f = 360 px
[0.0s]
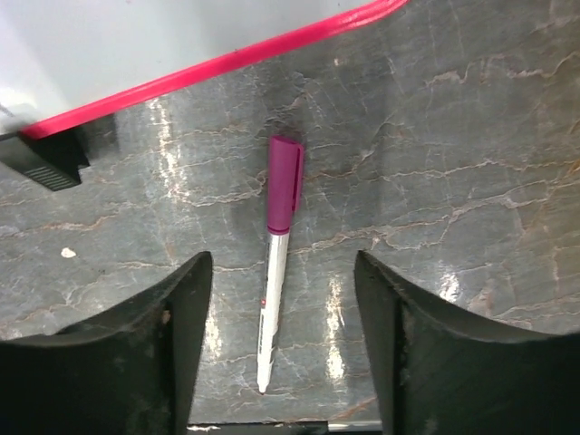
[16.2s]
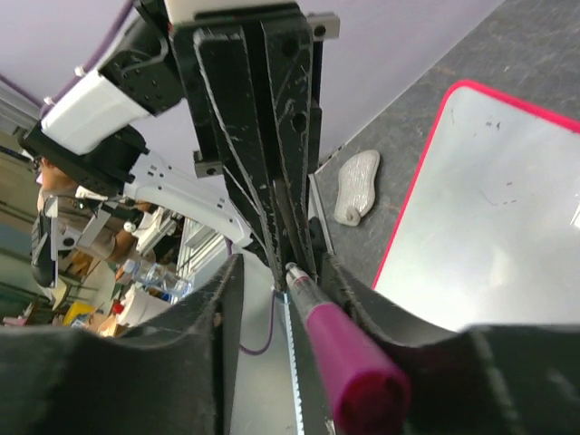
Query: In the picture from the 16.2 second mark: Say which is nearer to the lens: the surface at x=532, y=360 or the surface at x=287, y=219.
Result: the surface at x=532, y=360
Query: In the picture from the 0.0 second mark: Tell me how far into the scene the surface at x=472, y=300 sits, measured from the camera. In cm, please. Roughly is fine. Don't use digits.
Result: nineteen centimetres
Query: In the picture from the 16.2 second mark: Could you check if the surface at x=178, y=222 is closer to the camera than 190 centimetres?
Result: yes
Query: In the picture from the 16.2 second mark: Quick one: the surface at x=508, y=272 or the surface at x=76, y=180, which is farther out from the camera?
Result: the surface at x=76, y=180
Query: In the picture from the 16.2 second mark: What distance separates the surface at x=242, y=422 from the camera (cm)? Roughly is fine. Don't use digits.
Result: fifty-eight centimetres
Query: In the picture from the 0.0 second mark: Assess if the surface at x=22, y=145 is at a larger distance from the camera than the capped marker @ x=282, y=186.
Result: no
